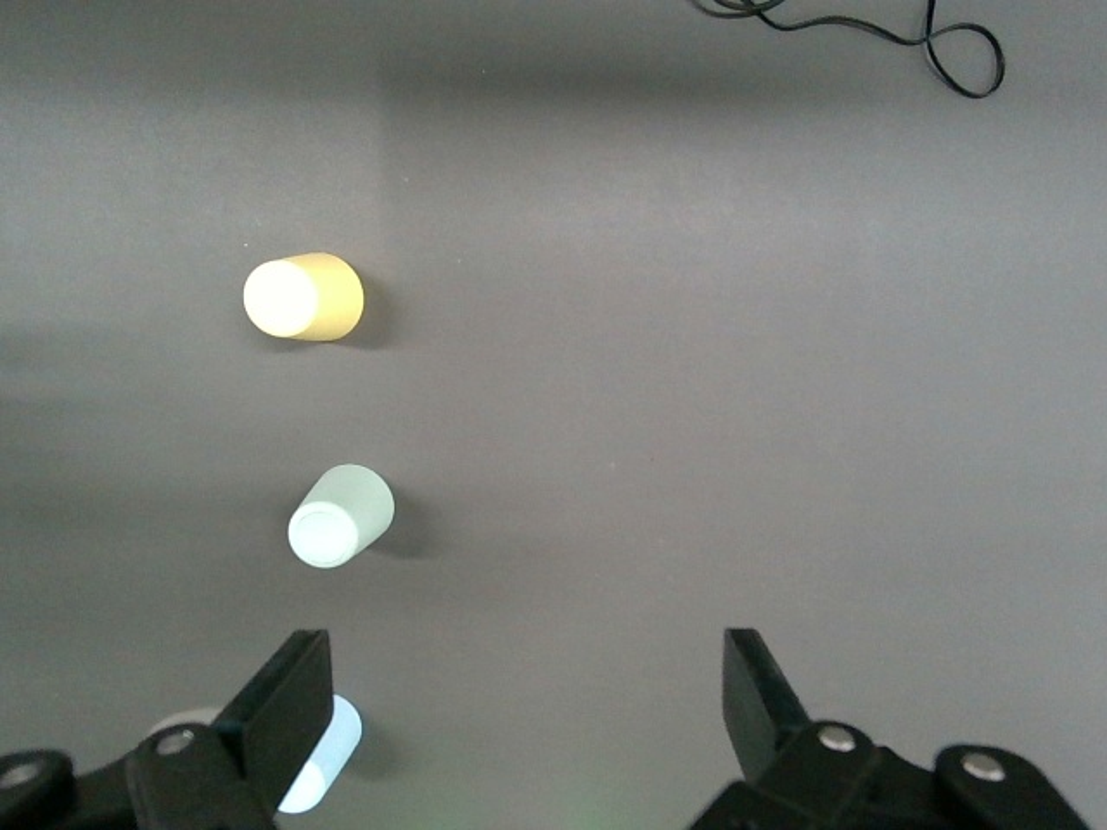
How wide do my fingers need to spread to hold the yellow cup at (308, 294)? It's about 6.7 centimetres across.
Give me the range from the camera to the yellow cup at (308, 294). The depth is 49.9 centimetres.
